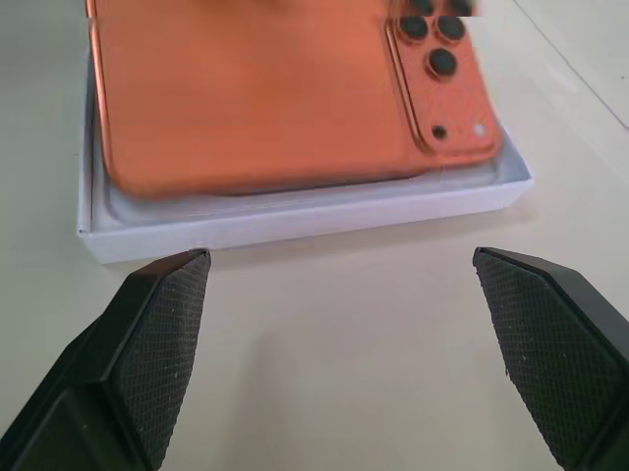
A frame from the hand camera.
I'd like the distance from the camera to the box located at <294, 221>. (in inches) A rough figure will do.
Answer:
~6in
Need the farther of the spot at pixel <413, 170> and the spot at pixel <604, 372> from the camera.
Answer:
the spot at pixel <413, 170>
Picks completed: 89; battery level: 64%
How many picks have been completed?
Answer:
89 picks have been completed.
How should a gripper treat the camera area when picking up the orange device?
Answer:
Avoid pressing on the lenses.
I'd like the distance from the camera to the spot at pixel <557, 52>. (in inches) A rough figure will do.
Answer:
~11in
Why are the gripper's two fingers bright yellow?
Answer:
They aren't yellow; they're black.
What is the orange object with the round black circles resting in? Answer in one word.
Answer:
Box
